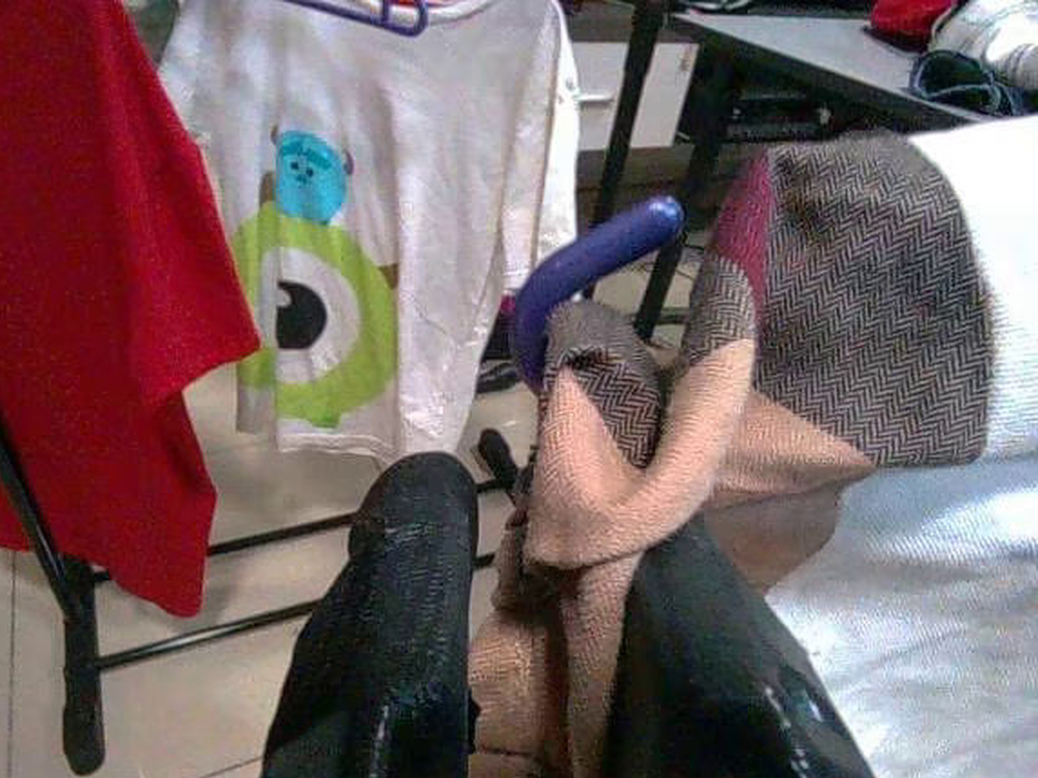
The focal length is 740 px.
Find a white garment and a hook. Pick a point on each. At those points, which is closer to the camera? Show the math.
White garment: pixel (434, 140), depth ≈ 63.2 cm
Hook: pixel (645, 227), depth ≈ 8.9 cm
Comparison: 8.9 < 63.2
Closer: hook
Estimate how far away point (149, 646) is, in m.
0.89
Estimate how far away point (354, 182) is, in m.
0.68
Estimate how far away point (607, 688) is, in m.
0.07
